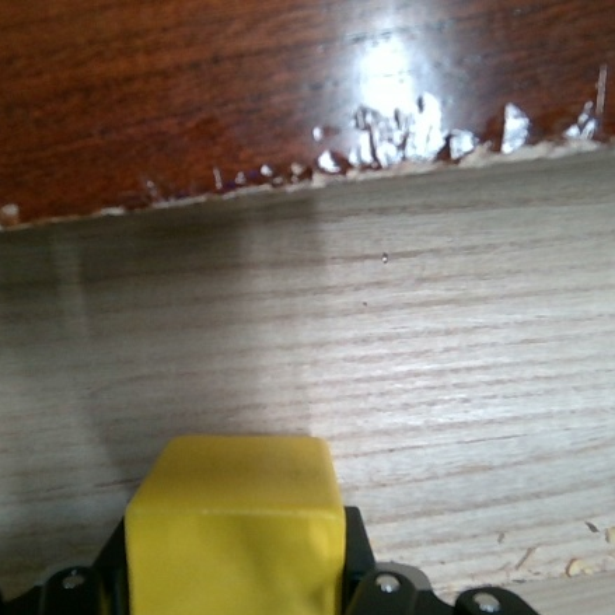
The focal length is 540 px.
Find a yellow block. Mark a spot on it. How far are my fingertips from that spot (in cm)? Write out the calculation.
Where the fingertips would meet: at (247, 535), depth ≈ 16.4 cm
Yellow block: at (234, 521), depth ≈ 12.1 cm
Ahead = object depth - fingertip depth = 12.1 - 16.4 = -4.3 cm
Right of the fingertips ≈ 0.0 cm
Down from the fingertips ≈ -1.9 cm
Distance = √(ahead² + right² + down²) = √((-4.3)² + 0.0² + (-1.9)²) = 4.7 cm
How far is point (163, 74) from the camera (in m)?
0.080
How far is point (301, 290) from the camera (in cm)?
17.1
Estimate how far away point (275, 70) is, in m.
0.081
